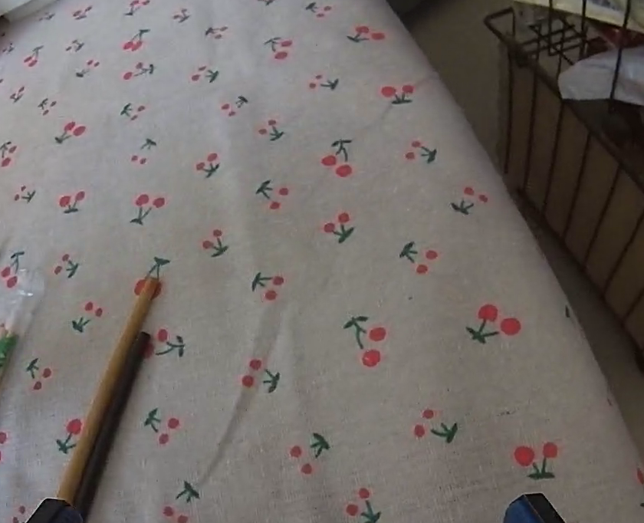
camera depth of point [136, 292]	21.4cm
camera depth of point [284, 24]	27.2cm
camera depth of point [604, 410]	16.3cm
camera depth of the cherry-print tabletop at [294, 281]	20.2cm
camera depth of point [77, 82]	28.4cm
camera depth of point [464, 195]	20.5cm
